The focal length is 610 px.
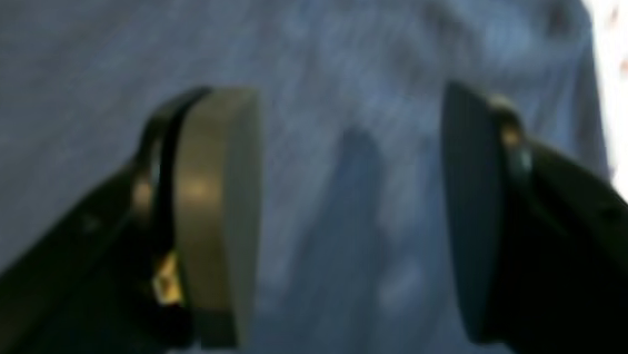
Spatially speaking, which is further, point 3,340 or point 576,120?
point 576,120

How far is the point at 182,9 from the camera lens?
10.56 inches

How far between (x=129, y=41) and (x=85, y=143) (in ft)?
0.157

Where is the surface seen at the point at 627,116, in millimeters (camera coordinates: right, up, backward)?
(131, 25, -247)

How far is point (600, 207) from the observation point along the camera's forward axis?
7.7cm

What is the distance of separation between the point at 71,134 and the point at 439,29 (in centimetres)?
16.1

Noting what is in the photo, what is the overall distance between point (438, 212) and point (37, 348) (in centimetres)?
19.0

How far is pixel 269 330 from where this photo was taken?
231 millimetres

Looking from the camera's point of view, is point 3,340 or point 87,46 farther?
point 87,46

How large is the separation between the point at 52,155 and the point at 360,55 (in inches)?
5.23

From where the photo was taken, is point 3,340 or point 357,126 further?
point 357,126

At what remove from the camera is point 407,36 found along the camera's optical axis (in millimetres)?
259

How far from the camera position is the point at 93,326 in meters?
0.075

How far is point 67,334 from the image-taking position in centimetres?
6.9

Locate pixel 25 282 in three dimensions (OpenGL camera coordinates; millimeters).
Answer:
(-33, -12, -71)

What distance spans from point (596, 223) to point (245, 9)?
0.718 feet

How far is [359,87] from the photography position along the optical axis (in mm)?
253

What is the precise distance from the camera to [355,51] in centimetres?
25.8

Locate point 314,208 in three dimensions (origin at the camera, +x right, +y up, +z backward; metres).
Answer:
(0.000, -0.012, -0.240)

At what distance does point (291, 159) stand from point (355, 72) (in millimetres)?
46

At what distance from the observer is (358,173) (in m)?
0.242
